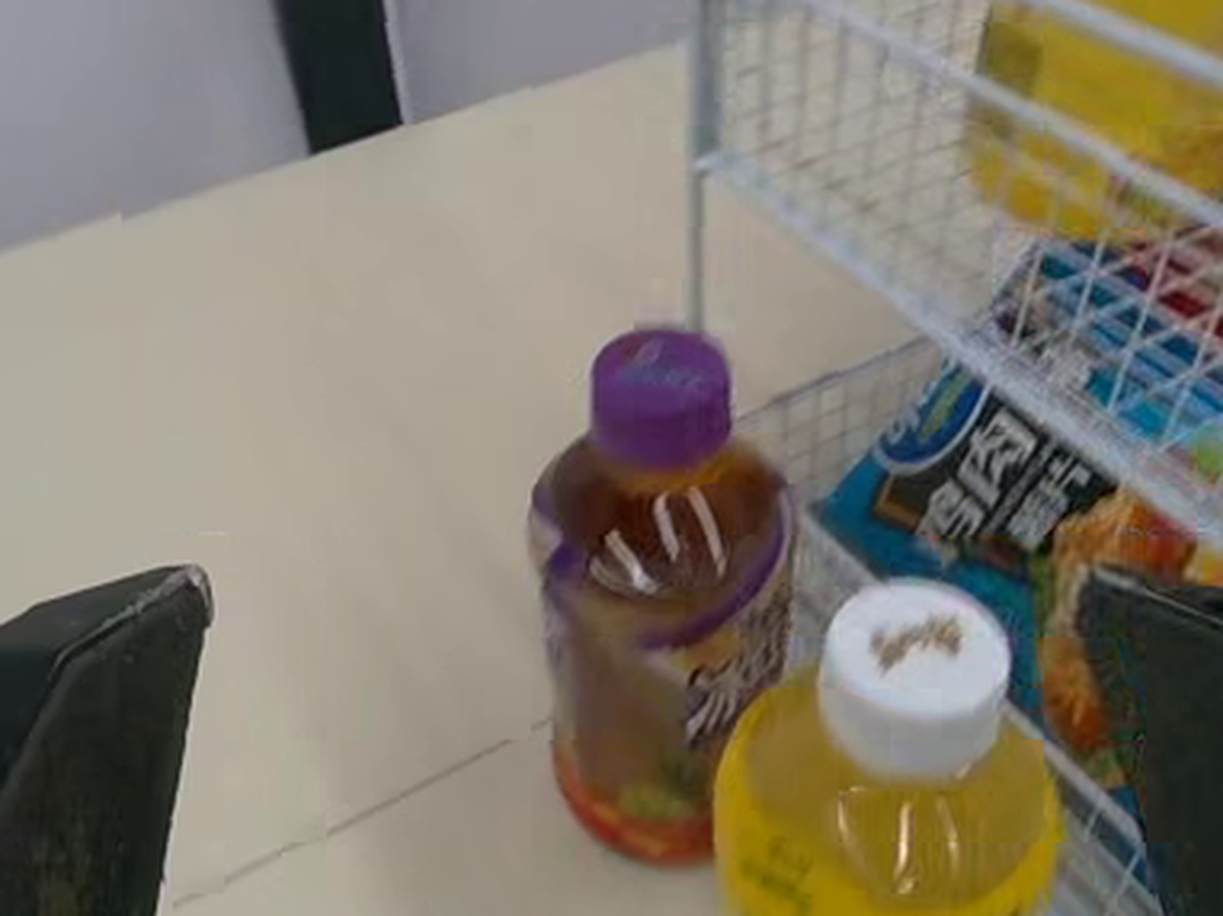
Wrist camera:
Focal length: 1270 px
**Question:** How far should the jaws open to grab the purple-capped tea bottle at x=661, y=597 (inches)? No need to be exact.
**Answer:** 2 in.

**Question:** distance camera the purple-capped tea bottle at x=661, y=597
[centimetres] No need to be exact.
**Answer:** 28 cm.

